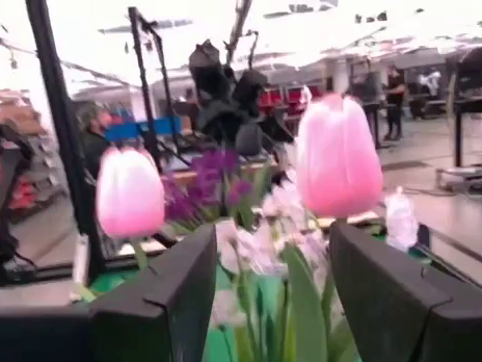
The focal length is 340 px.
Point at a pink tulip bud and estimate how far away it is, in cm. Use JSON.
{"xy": [338, 165], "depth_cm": 12.5}
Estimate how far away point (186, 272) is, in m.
0.072
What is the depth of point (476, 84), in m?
3.359
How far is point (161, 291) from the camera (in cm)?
6.3
